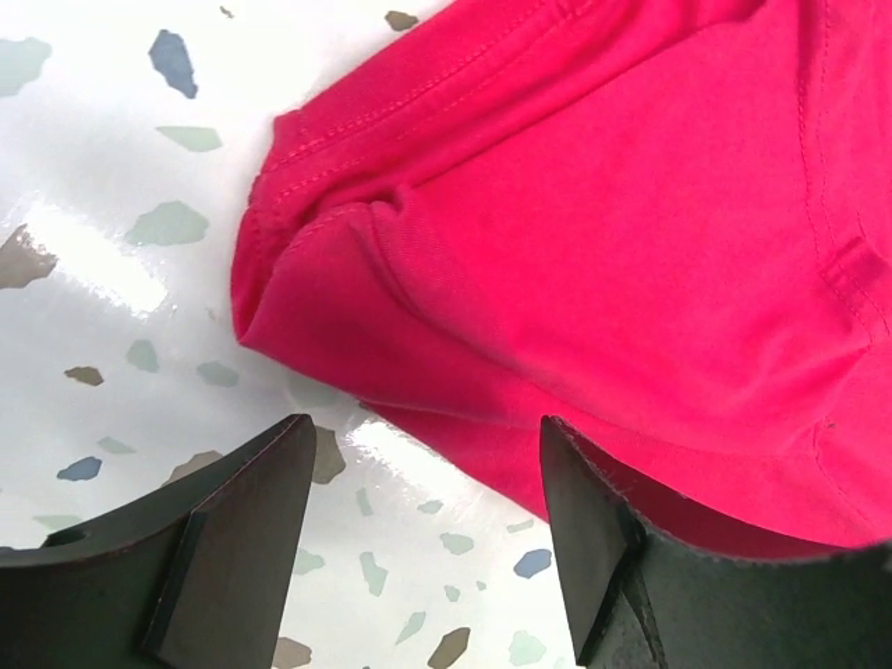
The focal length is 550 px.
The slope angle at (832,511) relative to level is 2°.
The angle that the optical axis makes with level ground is 69°.
